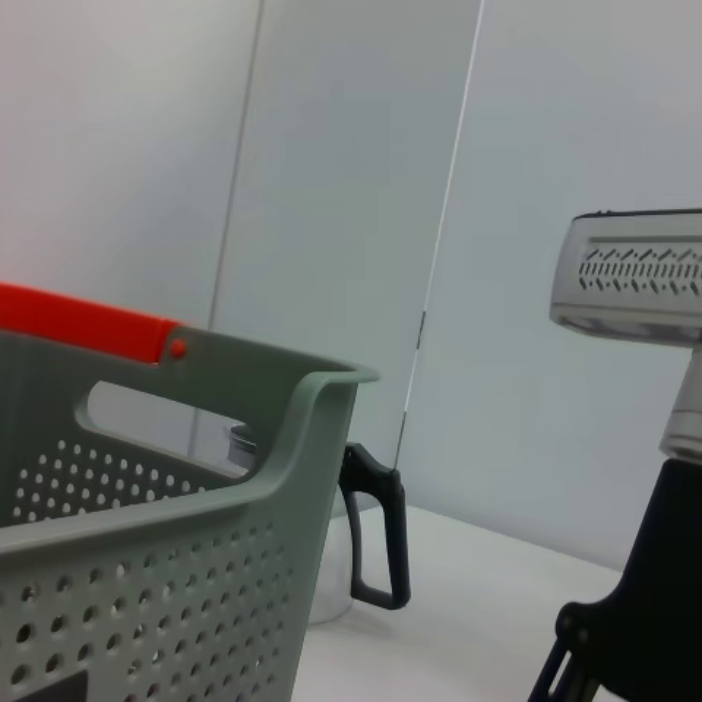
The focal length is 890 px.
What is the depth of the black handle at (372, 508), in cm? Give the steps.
Real span ~ 10.2 cm
Edges: (369, 454), (380, 606)
Span in the image = sqrt((380 - 369)**2 + (606 - 454)**2) = 152 px
Depth = focal length * real span / span in the image = 890 * 10.2 / 152 = 59.7 cm
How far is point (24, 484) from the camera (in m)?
0.464
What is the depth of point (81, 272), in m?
0.536
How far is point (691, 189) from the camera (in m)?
0.840
